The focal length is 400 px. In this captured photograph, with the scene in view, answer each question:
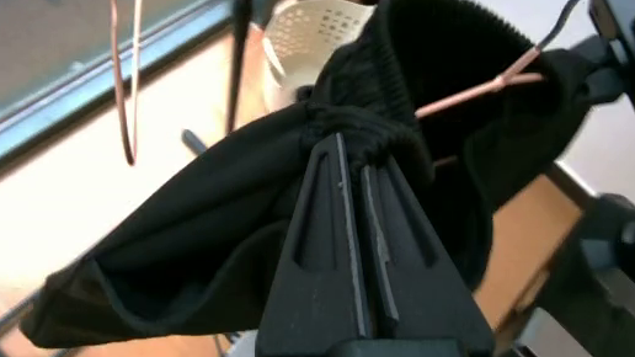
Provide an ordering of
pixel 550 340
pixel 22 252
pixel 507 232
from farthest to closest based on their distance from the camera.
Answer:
1. pixel 507 232
2. pixel 22 252
3. pixel 550 340

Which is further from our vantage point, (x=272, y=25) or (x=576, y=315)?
(x=272, y=25)

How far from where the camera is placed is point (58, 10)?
3.331 feet

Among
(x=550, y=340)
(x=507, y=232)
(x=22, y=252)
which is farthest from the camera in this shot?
(x=507, y=232)

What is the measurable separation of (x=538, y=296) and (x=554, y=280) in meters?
0.028

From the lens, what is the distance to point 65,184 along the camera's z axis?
1.176 m

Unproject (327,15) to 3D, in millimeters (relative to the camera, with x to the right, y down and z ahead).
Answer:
(34, -538, 1305)

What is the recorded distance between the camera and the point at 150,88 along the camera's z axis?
134.8cm

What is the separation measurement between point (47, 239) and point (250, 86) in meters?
0.786

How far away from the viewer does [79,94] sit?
122.4cm

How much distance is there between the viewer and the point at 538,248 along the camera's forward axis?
1.494m

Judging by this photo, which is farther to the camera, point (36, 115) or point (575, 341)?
point (36, 115)

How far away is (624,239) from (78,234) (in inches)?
48.88

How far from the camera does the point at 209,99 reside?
1.387 m

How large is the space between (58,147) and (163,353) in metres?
0.685

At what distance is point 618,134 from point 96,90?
1714mm

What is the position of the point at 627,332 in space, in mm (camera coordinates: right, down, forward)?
(362, 181, 468)

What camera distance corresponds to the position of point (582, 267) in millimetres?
487

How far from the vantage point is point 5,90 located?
108.0cm

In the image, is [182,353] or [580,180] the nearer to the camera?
[182,353]

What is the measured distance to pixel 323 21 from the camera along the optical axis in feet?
4.355

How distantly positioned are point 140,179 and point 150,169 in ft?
0.139

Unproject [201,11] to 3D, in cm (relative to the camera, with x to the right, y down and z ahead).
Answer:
(-42.7, -61.2, 145.3)
